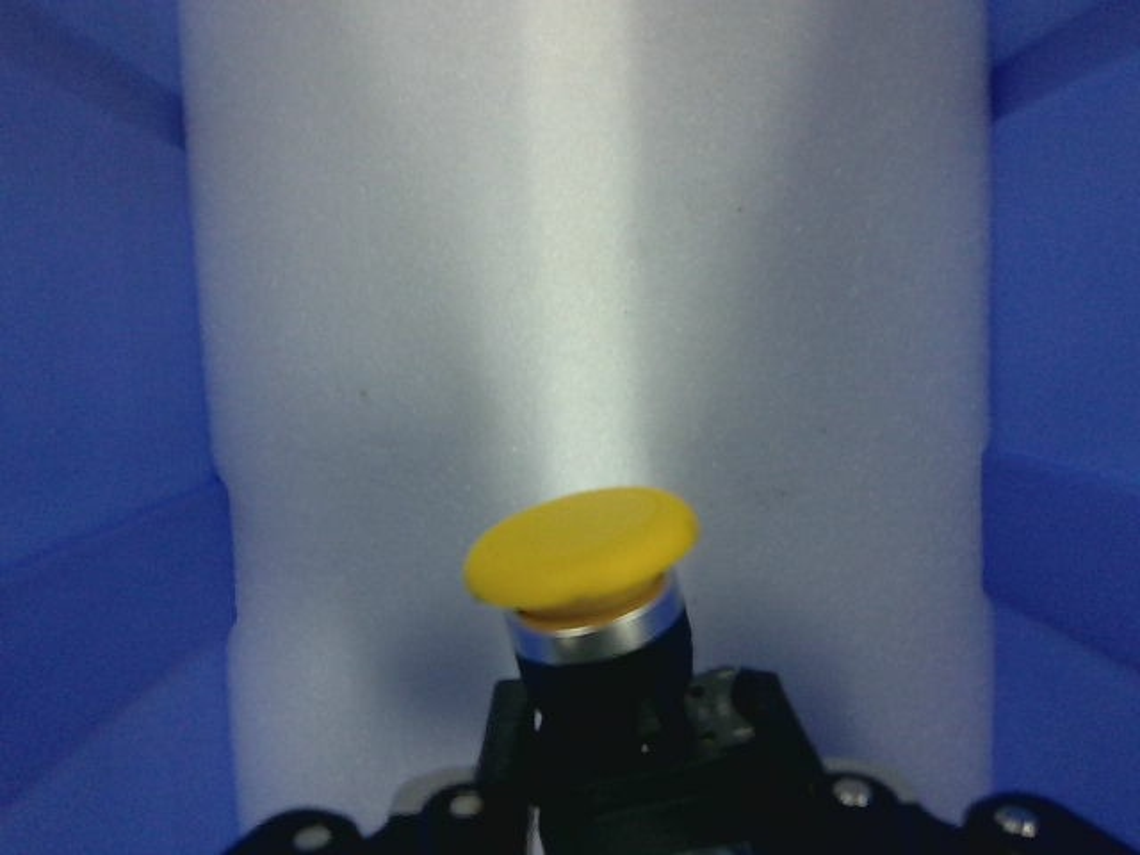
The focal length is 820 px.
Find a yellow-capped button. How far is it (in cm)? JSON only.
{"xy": [576, 556], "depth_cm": 14.0}
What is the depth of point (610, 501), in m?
0.159
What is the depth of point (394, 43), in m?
0.178
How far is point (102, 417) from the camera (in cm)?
14.2
